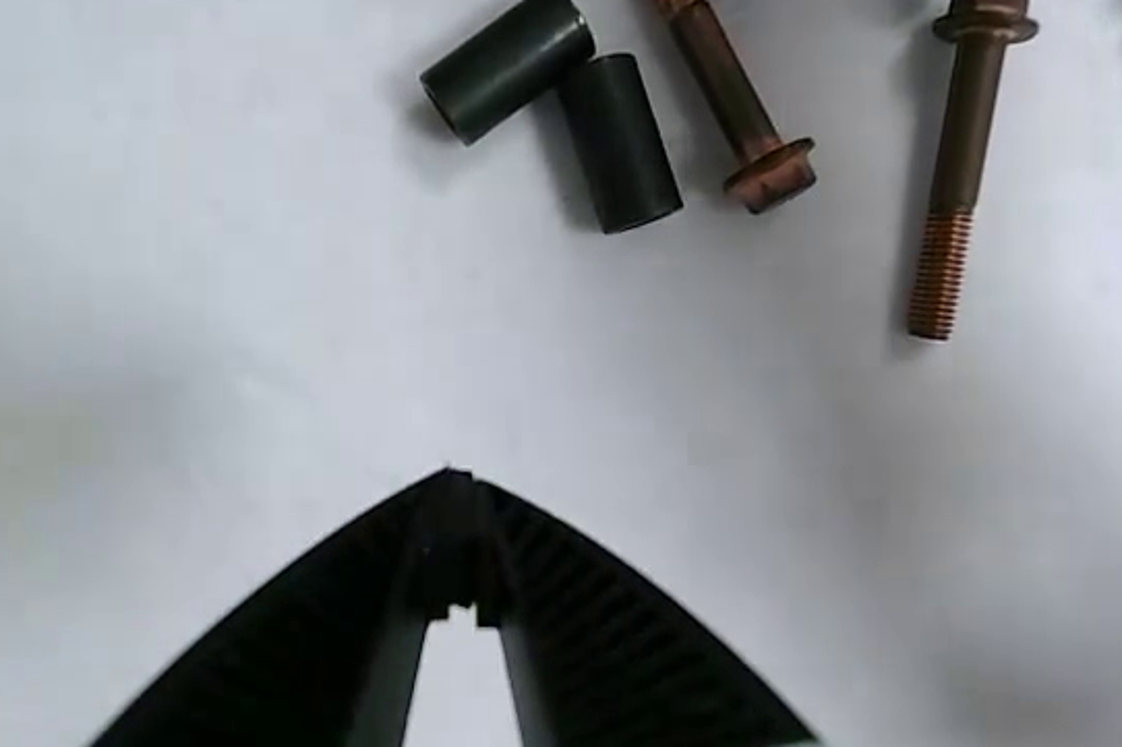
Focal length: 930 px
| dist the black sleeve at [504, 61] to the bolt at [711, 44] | 4.4 cm. |
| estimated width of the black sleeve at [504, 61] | 1.7 cm. |
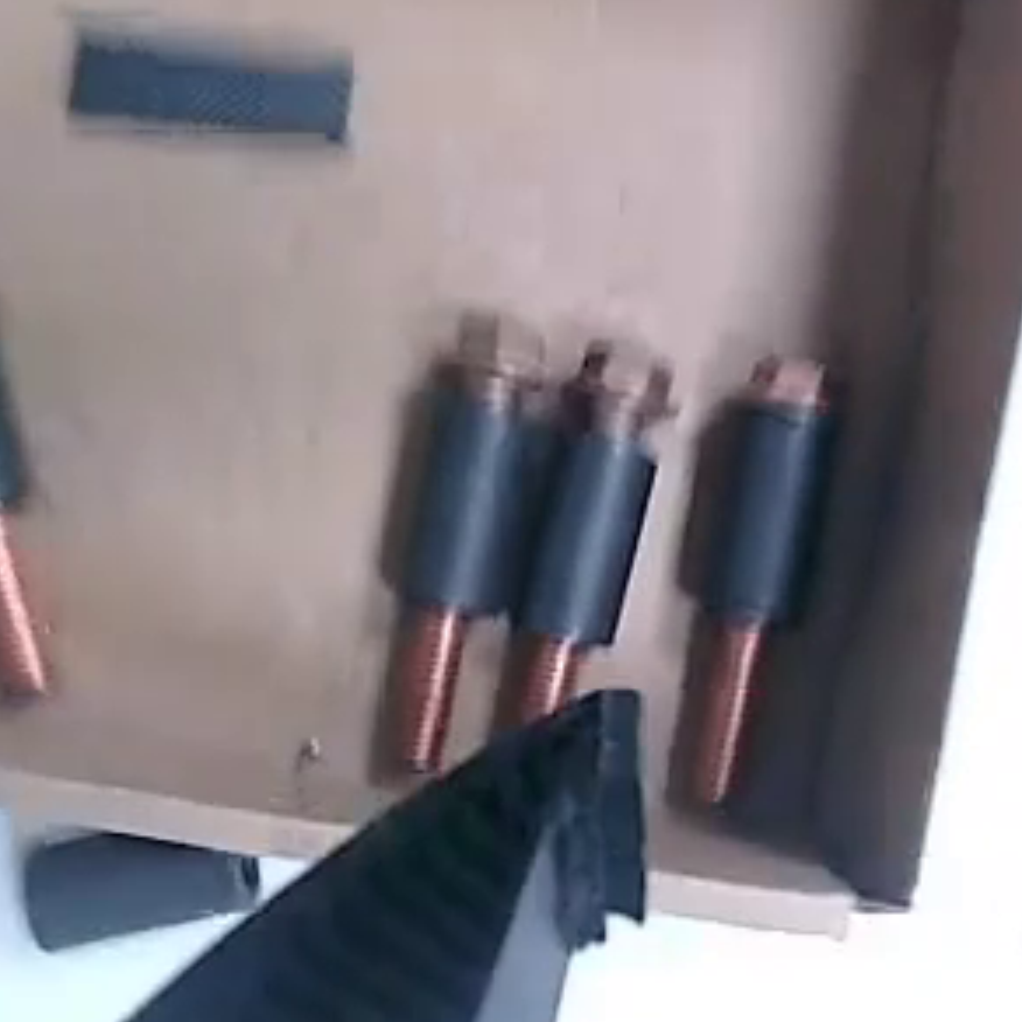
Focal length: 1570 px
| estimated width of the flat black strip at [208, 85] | 1.6 cm. |
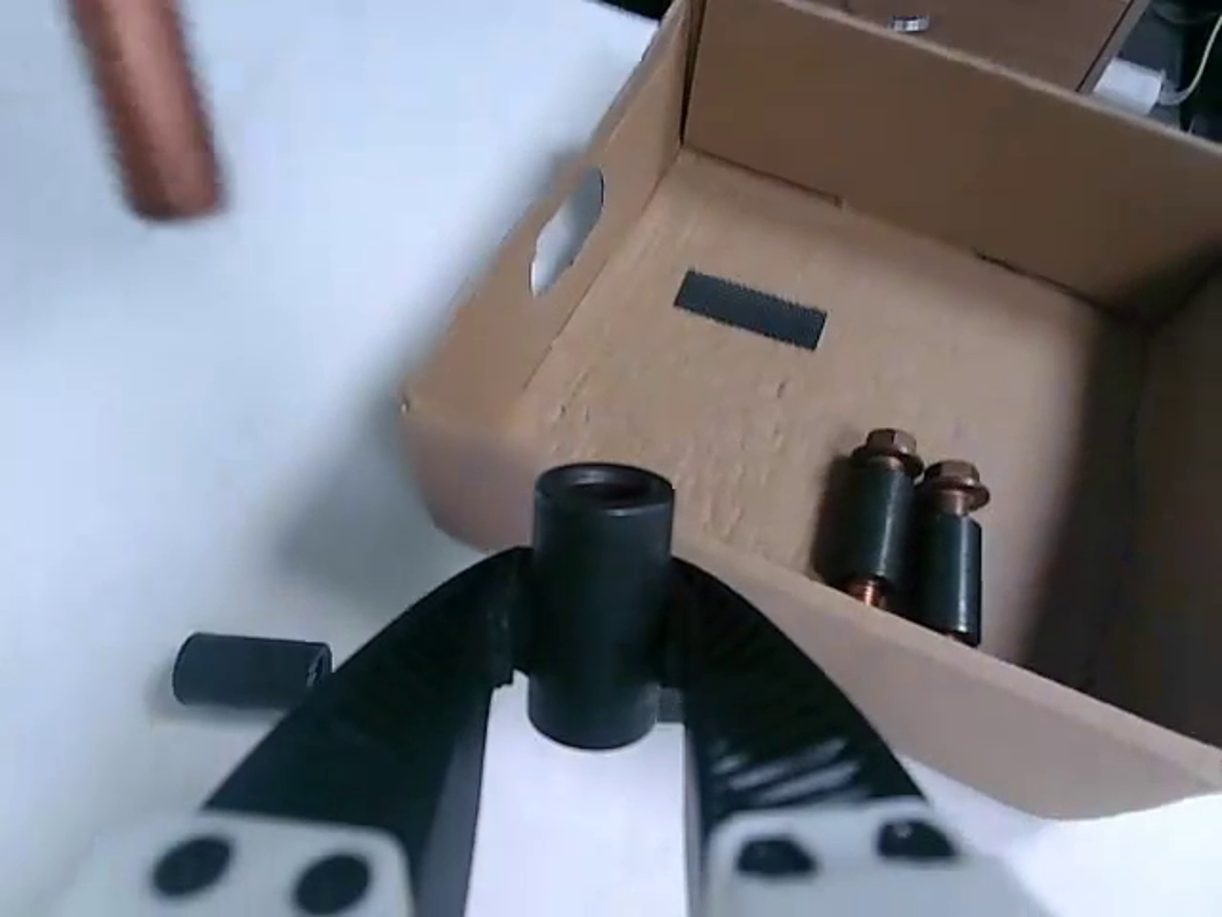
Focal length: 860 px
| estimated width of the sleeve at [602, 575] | 2.0 cm. |
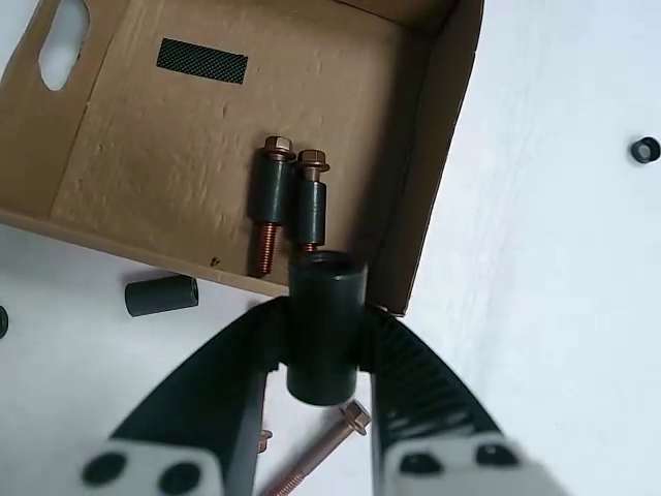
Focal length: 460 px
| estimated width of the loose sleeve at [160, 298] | 1.7 cm. |
